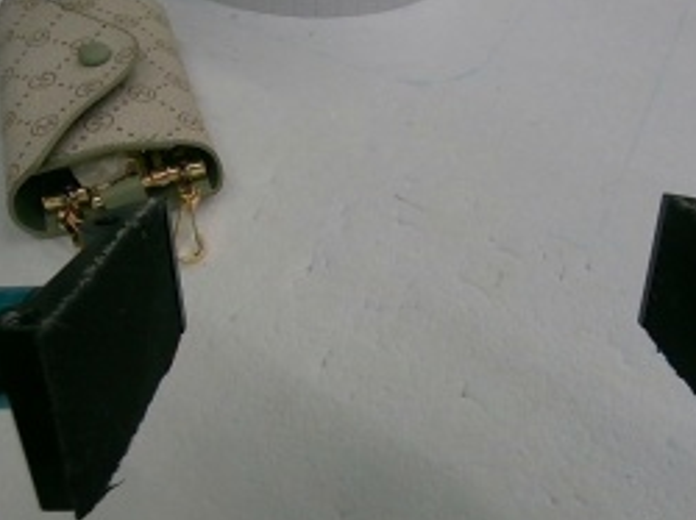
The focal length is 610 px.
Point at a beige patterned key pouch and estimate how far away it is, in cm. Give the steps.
Pixel: (107, 145)
Edge pixels: (4, 118), (199, 118)
Span in pixels = 199 - 4 = 195 px
Actual span ≈ 5.6 cm
Distance = focal length * actual span / span in pixels = 610 * 5.6 / 195 = 17.5 cm
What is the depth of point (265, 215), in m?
0.194
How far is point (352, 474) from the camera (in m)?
0.142
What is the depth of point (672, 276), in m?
0.100
